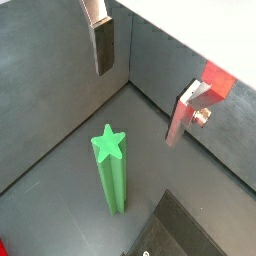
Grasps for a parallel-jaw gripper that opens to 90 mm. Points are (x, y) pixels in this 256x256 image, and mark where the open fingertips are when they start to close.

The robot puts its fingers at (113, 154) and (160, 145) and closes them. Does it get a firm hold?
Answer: No

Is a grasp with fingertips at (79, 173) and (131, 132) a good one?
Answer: Yes

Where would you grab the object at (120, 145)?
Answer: [[86, 166], [135, 155]]

